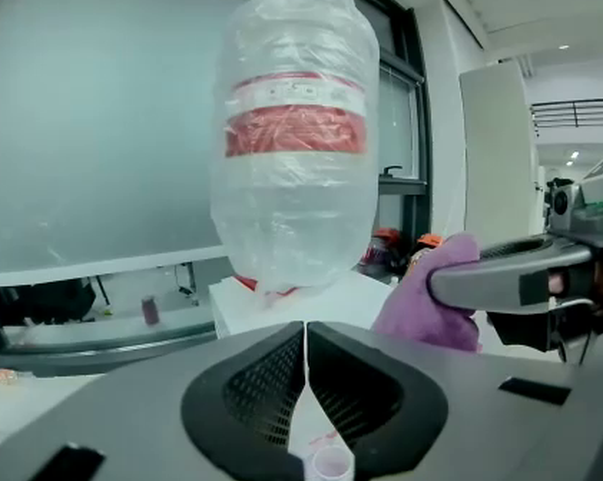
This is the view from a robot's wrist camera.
<question>Estimate the true distance between point (195,66) and point (414,195).</question>
<answer>roughly 61.5 in</answer>
<question>what depth is point (414,195) at</question>
<answer>58.4 in from the camera.</answer>
<question>How much is the distance from point (473,279) to point (374,261)?</question>
<answer>About 61.9 in, straight-line.</answer>
<question>please estimate depth for point (374,261)</question>
<answer>Point (374,261) sits about 63.4 in away.</answer>
<question>How far is point (337,103) from me, looking through this camera?</question>
<answer>Its depth is about 9.0 in.</answer>
<question>What depth would a depth sensor at the camera report for point (234,123)?</question>
<answer>Approximately 9.3 in.</answer>
<question>Say how far point (234,123) is from point (337,103).</question>
<answer>Around 5.1 in.</answer>
<question>Which lies at a shorter distance from the camera: point (195,66) or point (473,279)?</question>
<answer>Point (473,279) is the nearer one.</answer>
